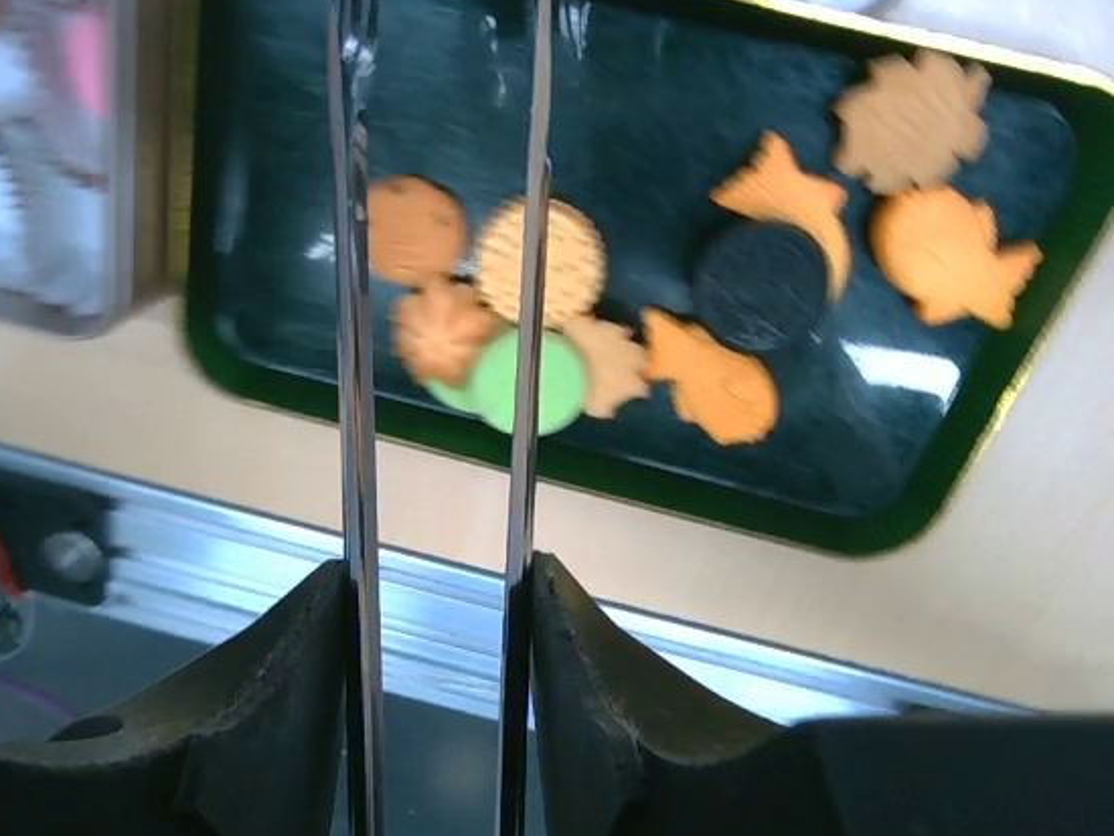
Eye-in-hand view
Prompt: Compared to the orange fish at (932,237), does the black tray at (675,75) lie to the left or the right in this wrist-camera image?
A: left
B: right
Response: A: left

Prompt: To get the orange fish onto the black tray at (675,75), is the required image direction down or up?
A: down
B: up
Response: B: up

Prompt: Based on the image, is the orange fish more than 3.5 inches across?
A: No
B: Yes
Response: A: No

